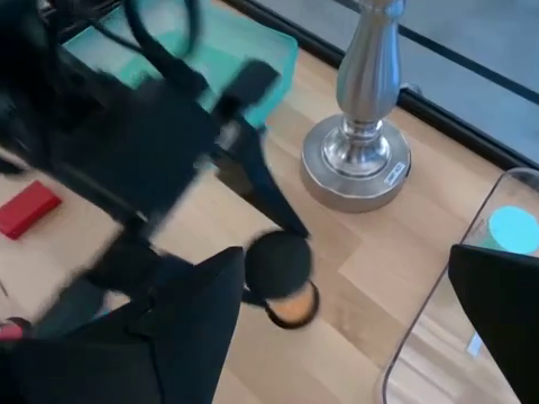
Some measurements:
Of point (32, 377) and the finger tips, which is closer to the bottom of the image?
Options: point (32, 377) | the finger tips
point (32, 377)
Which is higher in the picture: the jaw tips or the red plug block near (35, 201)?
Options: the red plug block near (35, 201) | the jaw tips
the red plug block near (35, 201)
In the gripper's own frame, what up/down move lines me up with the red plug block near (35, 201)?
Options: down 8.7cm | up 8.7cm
down 8.7cm
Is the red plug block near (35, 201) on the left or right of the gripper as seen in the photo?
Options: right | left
left
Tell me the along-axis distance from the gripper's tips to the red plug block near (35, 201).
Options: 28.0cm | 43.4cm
28.0cm
